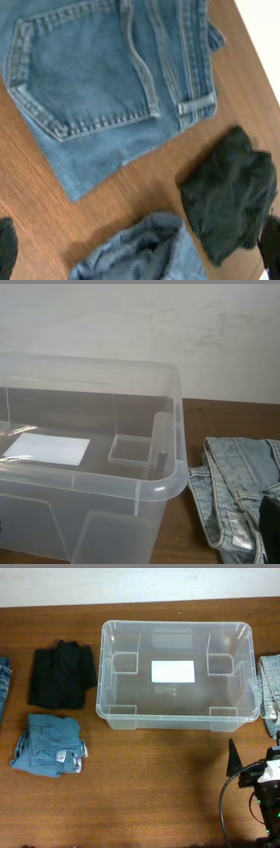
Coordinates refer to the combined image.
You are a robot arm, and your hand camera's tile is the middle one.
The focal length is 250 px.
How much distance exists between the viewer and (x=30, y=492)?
186mm

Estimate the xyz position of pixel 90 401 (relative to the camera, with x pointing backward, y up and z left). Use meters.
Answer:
(-0.426, 0.039, 0.085)

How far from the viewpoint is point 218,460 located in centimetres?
35.4

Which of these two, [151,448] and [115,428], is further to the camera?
[115,428]

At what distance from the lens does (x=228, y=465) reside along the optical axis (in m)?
0.35

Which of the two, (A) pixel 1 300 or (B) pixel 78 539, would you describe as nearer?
(B) pixel 78 539

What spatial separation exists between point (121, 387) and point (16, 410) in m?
0.20

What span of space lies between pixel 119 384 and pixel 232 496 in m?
0.23

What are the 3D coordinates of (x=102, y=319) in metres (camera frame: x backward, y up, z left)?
(-0.543, 0.228, 0.081)

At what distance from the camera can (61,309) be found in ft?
1.75

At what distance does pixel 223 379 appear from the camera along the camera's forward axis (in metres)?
0.61

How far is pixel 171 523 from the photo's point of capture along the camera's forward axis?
30.0cm

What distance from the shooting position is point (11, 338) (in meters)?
0.57

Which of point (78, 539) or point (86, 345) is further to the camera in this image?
point (86, 345)

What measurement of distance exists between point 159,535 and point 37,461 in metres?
0.21

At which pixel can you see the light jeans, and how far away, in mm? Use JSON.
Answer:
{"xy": [276, 482], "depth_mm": 332}

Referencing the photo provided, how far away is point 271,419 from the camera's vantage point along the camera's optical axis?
1.830ft

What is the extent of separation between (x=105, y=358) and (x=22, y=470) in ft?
1.49
